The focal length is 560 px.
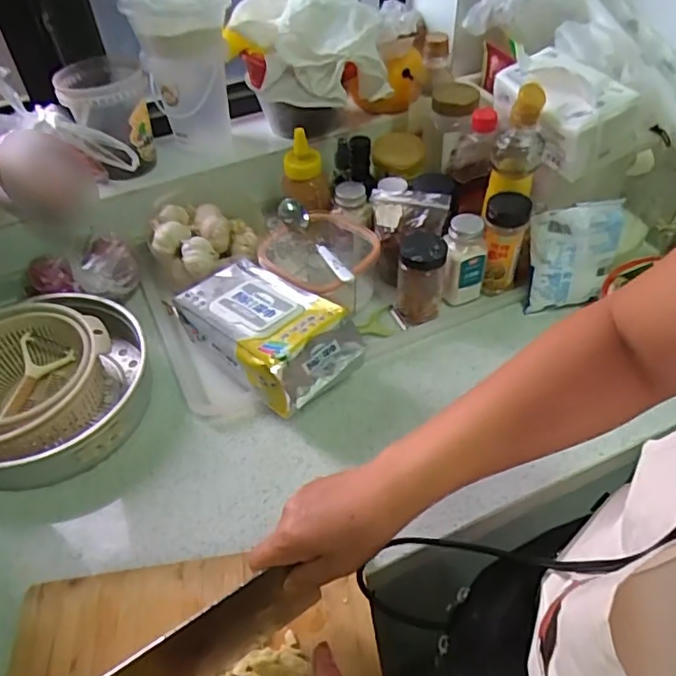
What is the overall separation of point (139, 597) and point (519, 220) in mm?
592

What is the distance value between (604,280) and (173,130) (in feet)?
2.116

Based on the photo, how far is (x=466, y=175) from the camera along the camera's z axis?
80.1 centimetres

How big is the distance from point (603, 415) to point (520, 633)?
0.512 feet

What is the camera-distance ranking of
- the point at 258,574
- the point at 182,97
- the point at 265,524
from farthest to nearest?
the point at 182,97 → the point at 265,524 → the point at 258,574

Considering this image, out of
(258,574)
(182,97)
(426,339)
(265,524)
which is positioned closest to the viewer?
(258,574)

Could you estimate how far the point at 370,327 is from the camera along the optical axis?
2.432 feet

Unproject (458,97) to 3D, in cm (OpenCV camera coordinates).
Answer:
(16.2, -32.4, 77.7)

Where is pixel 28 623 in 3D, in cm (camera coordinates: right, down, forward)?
(-27.7, 25.6, 48.3)

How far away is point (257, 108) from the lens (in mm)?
931

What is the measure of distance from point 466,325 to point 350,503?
15.94 inches

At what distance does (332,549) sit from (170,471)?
0.933ft

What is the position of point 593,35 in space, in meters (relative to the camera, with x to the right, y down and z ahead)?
(0.322, -0.381, 0.735)

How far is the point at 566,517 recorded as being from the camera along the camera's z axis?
640 millimetres

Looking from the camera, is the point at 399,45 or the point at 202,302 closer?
the point at 202,302

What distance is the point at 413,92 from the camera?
0.859 metres

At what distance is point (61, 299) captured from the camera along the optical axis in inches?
28.04

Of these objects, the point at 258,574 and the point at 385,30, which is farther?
the point at 385,30

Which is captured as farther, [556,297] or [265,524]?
[556,297]

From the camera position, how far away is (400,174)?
32.03 inches

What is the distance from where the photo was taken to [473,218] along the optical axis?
727 mm

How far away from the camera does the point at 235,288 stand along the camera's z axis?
69.5 cm

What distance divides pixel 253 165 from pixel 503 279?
0.402 metres
